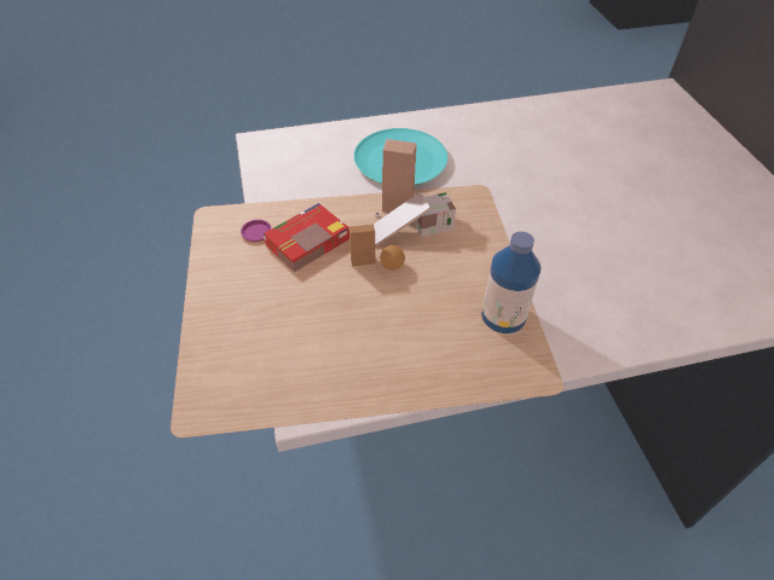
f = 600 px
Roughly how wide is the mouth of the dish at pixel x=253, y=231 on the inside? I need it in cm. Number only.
5

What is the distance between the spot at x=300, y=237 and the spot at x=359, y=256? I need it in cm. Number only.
10

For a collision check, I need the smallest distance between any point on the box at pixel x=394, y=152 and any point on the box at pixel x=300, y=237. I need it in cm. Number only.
9

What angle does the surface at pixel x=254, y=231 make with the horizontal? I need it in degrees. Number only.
1

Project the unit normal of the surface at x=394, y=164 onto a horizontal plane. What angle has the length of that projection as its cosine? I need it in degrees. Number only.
0

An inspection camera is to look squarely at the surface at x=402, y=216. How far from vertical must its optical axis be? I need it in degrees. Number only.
31

